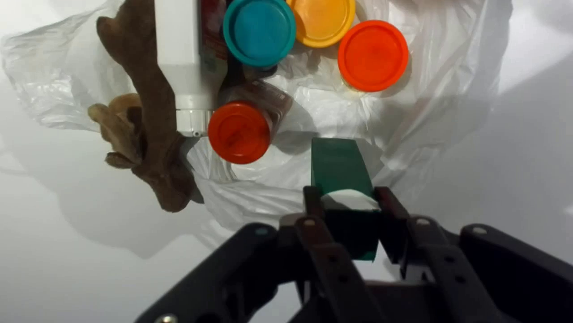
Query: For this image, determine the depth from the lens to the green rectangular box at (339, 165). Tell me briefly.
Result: 19.4 cm.
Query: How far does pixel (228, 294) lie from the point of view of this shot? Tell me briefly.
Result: Approximately 9.3 cm.
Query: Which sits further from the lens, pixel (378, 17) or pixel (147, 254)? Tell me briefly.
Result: Probably pixel (147, 254).
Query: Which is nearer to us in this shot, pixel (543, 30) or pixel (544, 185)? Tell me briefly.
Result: Pixel (543, 30) is in front.
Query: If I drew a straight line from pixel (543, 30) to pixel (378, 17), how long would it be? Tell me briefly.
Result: Just about 13.6 cm.
